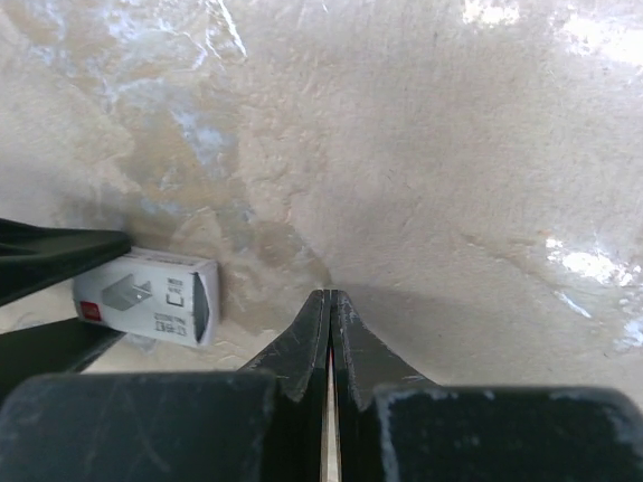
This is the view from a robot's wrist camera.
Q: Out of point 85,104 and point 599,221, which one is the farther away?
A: Point 85,104.
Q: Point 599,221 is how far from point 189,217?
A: 5.4 in.
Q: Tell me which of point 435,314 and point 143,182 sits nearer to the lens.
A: Point 435,314.
